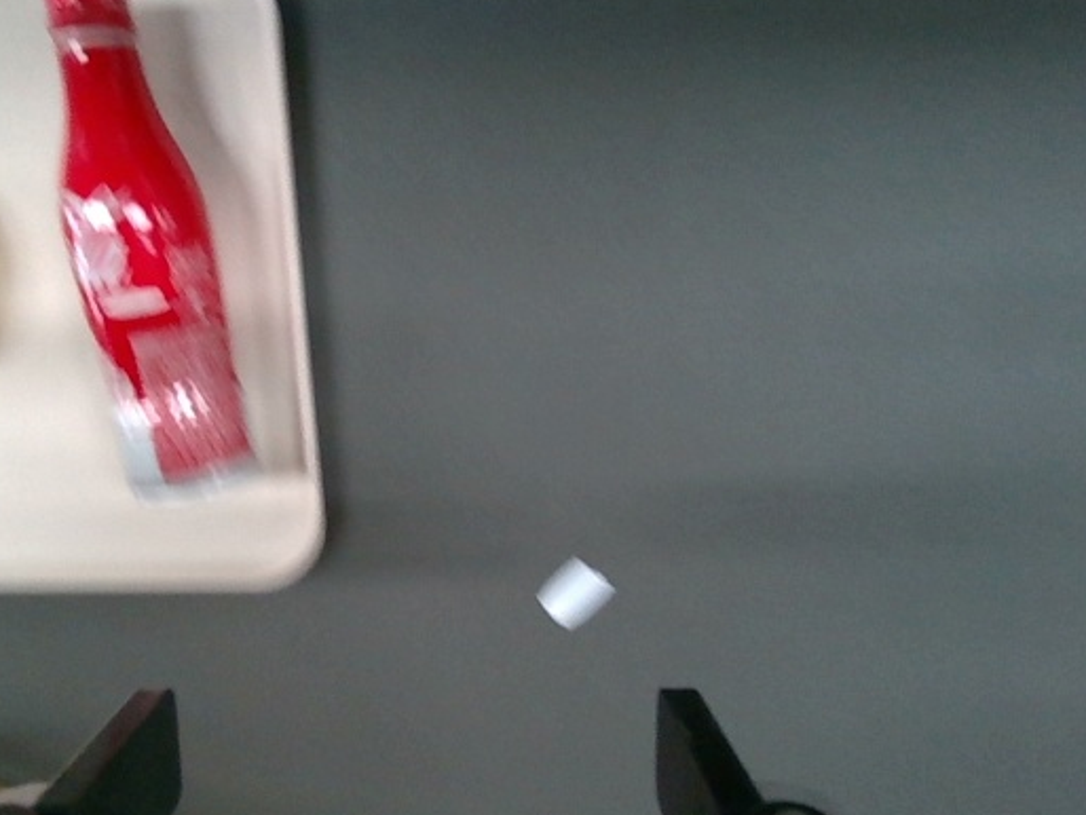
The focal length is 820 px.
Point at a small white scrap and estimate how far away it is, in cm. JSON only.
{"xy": [575, 594], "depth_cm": 37.0}
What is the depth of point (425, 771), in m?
0.400
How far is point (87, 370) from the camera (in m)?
0.348
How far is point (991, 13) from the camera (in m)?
0.300
